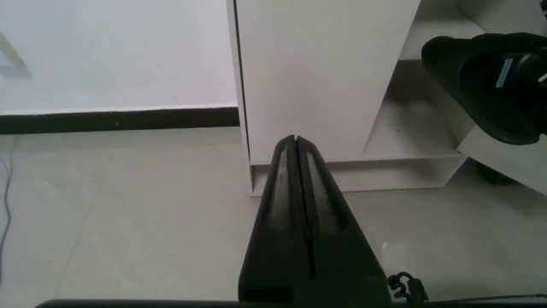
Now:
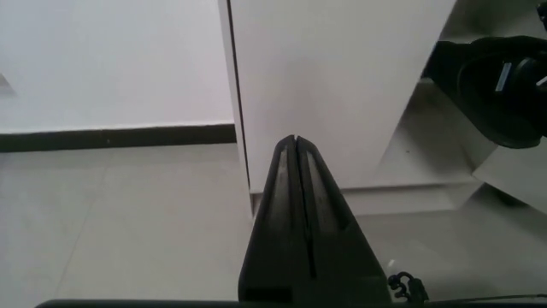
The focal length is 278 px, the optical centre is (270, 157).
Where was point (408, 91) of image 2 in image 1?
[393, 64]
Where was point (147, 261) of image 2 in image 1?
[154, 231]
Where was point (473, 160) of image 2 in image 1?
[458, 136]
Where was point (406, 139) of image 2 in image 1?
[396, 120]
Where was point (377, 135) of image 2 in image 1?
[367, 107]
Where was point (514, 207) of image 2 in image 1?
[498, 184]
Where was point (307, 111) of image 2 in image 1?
[303, 82]
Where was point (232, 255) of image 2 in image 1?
[234, 226]
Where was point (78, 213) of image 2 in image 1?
[88, 189]
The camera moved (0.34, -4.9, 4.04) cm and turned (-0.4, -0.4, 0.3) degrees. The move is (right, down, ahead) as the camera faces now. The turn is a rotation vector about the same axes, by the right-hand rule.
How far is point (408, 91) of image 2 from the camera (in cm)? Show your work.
Same point in image 1: (393, 64)
Lens distortion: small
With the camera's turn undone = (393, 64) rotated by (0.4, 0.4, -0.3) degrees = (395, 61)
Shift in y = 61 − 91 = -30 px
Pixels from centre = 61 − 157 = -96 px
Depth = (focal length × move down − pixels from centre × move ahead) / shift = (278 × (-4.9) − (-96) × 4.04) / (-30) = (-1362.2 − (-387.84)) / (-30) = -974.36 / (-30) = 32.5 cm
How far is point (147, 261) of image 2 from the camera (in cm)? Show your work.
Same point in image 1: (154, 231)
Lens distortion: small
With the camera's turn undone = (154, 231) rotated by (0.4, 0.4, -0.3) degrees = (157, 229)
Shift in y = 229 − 261 = -32 px
Pixels from centre = 229 − 157 = 72 px
Depth = (focal length × move down − pixels from centre × move ahead) / shift = (278 × (-4.9) − 72 × 4.04) / (-32) = (-1362.2 − 290.88) / (-32) = -1653.08 / (-32) = 51.7 cm
